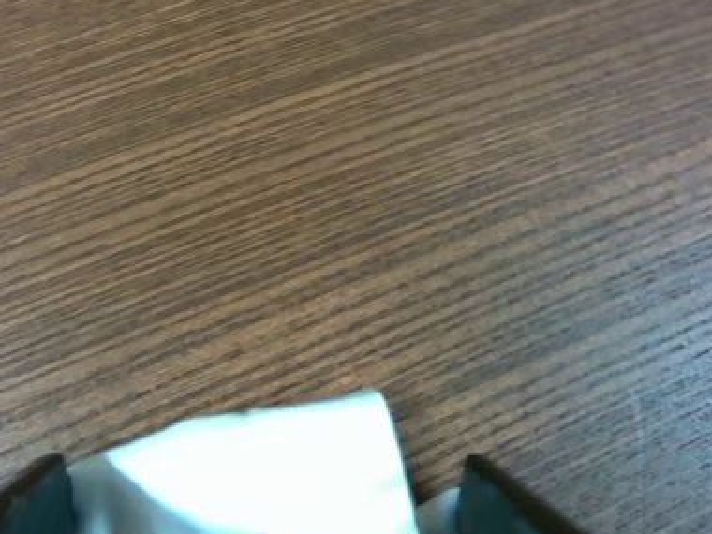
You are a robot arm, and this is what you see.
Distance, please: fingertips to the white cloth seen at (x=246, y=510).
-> 5 mm
